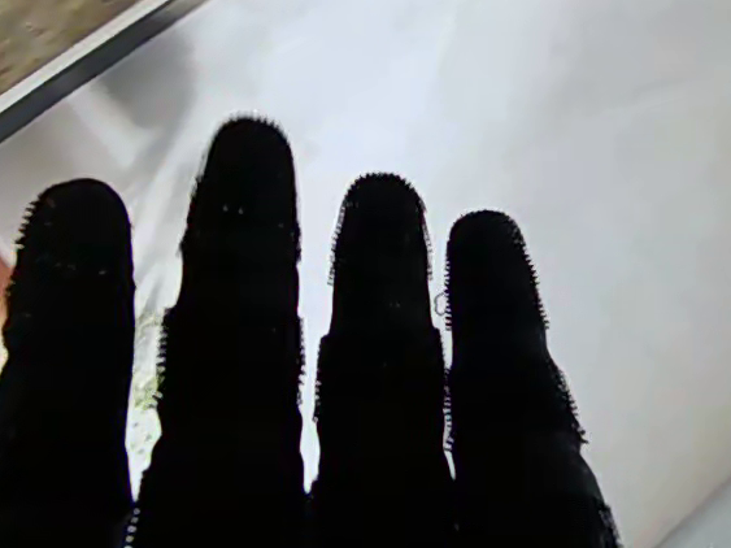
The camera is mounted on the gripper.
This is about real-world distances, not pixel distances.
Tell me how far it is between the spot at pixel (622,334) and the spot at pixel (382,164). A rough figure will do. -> 273 mm
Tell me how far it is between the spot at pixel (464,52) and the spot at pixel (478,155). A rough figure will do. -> 98 mm
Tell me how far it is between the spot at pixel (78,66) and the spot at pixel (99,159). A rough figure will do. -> 85 mm
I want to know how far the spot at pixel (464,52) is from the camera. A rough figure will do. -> 648 mm
